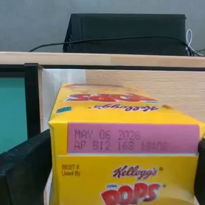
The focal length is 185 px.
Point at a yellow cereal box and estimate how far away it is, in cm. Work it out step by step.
Location: (125, 141)
Edges: (51, 143), (198, 148)
Span in the image = sqrt((198 - 51)^2 + (148 - 143)^2) = 147 px
Real span ≈ 6.5 cm
Distance from the camera = focal length * real span / span in the image = 185 * 6.5 / 147 = 8.2 cm
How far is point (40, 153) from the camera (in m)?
0.083
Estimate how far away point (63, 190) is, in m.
0.079
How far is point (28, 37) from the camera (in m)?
0.936
